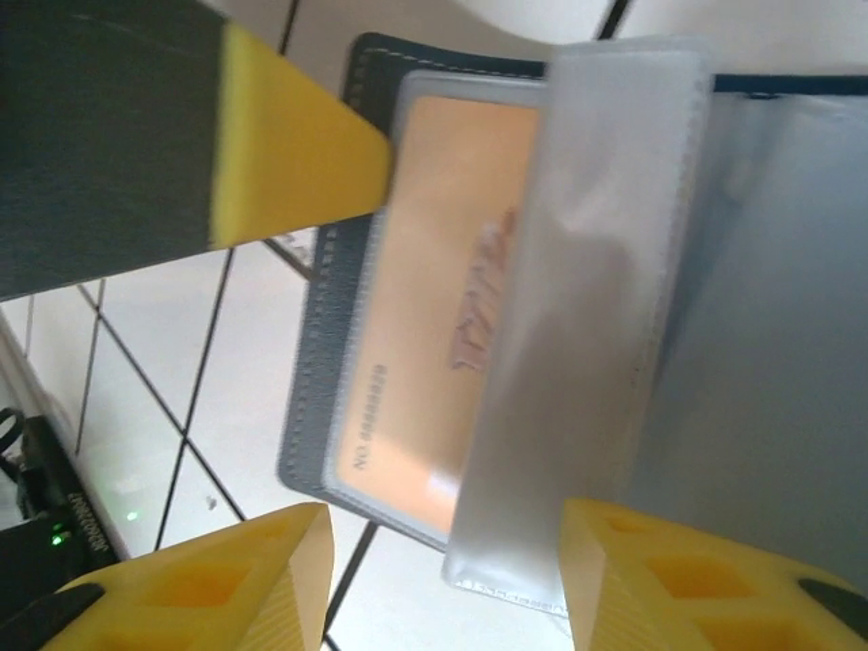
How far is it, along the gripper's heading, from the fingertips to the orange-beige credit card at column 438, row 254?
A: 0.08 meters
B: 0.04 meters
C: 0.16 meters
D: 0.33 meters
B
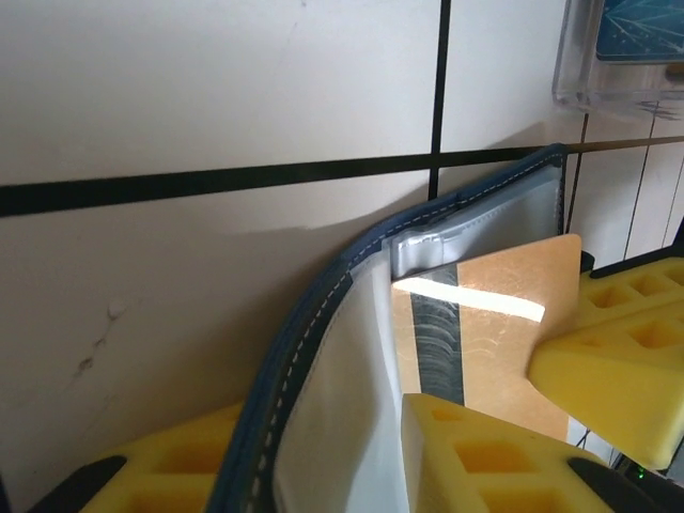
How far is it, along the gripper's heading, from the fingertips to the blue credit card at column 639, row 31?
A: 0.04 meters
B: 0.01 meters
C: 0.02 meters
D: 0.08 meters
D
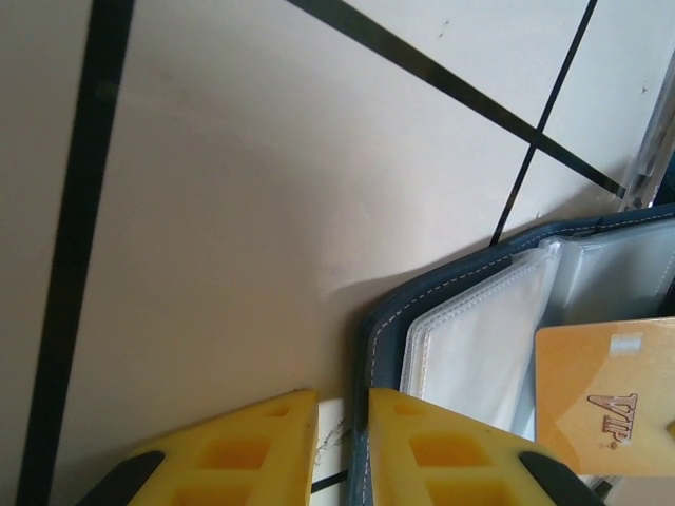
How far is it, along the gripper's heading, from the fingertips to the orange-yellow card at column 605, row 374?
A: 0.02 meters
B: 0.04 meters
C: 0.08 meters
B
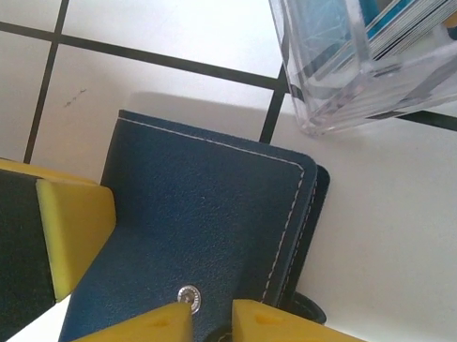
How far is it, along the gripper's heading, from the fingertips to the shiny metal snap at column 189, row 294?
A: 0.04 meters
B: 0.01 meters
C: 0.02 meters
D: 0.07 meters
C
